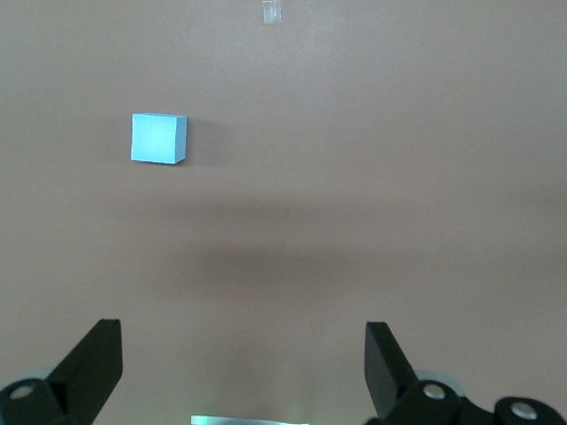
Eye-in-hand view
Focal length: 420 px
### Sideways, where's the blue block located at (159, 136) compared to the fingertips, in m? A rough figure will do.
left by 0.13 metres

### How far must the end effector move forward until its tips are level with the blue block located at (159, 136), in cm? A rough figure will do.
38 centimetres

